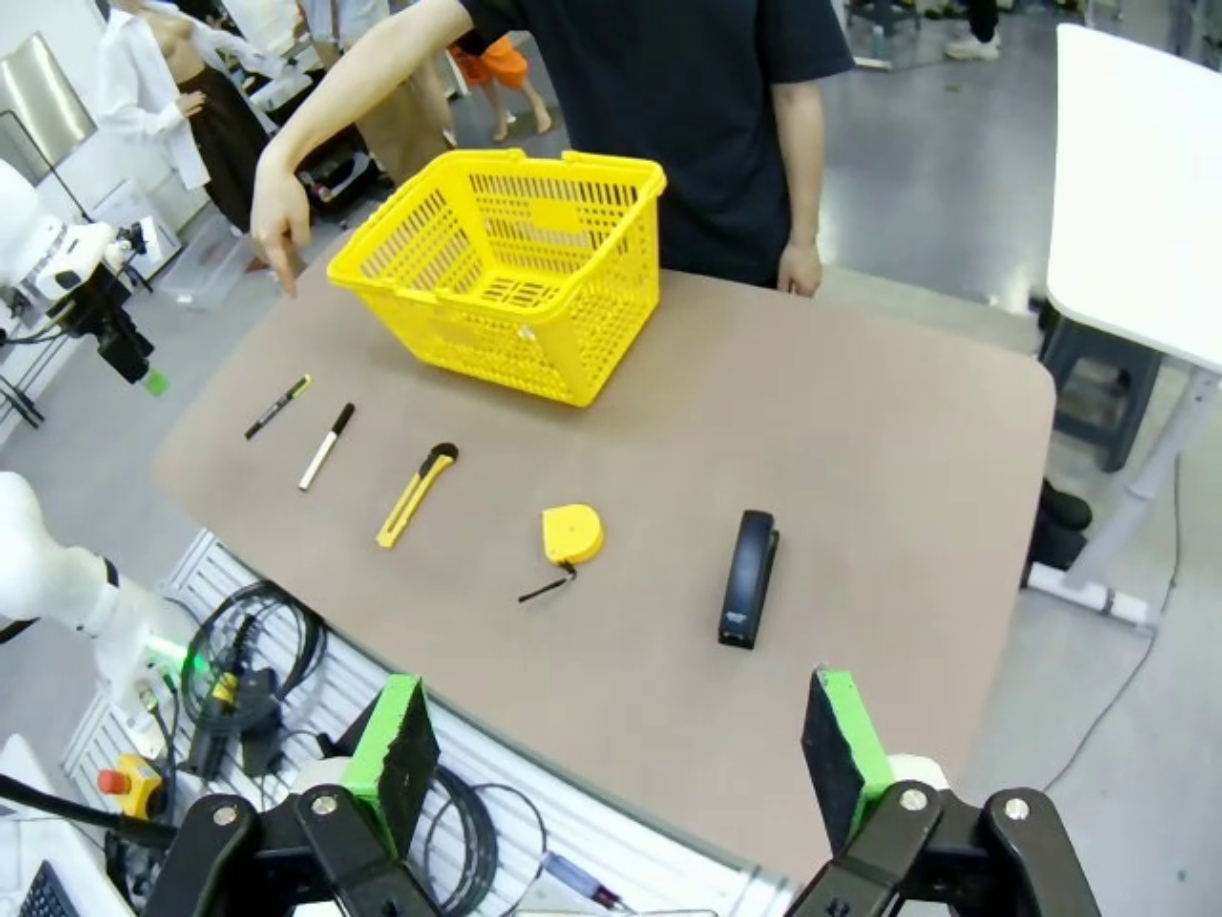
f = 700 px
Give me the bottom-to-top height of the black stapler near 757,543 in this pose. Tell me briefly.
Its top is 2.2 in up.
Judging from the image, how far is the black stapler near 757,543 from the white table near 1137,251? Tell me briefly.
Looks like 29.2 in.
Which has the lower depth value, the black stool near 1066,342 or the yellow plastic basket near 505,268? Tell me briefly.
It's the yellow plastic basket.
